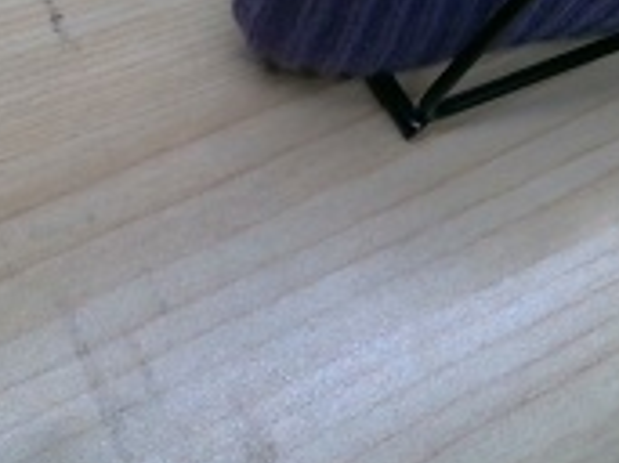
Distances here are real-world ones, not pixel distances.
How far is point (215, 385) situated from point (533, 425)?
0.057m

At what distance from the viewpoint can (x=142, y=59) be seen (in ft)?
0.551

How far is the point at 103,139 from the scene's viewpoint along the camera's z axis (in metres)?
0.158

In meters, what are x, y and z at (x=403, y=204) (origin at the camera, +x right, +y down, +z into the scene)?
(0.018, -0.005, 0.160)

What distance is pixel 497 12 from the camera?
147 mm

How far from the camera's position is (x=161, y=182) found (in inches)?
6.13

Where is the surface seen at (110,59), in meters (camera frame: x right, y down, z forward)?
(-0.043, -0.037, 0.167)

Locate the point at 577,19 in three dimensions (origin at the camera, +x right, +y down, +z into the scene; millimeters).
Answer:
(52, -41, 162)

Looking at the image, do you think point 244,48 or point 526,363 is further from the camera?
point 244,48

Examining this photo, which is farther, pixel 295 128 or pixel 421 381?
pixel 295 128

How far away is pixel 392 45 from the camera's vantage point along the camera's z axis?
0.504 feet

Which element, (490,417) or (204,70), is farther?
(204,70)

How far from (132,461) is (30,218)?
5.1 centimetres

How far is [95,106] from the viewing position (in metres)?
0.162

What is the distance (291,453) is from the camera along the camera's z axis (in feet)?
0.446

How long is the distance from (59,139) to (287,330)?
2.41 inches

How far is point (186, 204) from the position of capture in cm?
15.4

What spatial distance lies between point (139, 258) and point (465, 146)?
0.071m

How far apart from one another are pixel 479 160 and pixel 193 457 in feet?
0.273

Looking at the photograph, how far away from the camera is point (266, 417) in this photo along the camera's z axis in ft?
0.453

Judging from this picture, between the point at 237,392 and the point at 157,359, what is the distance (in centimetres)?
1.6
